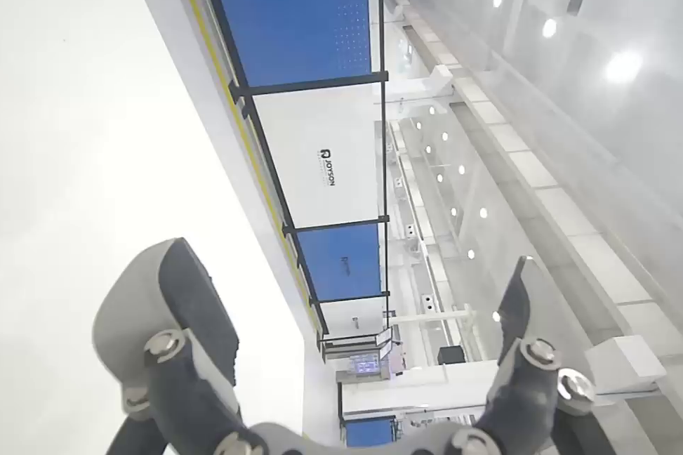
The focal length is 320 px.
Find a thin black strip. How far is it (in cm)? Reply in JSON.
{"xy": [373, 77], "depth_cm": 213.2}
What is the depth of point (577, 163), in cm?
493.7
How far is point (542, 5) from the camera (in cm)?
533.6
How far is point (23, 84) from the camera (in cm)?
20.2
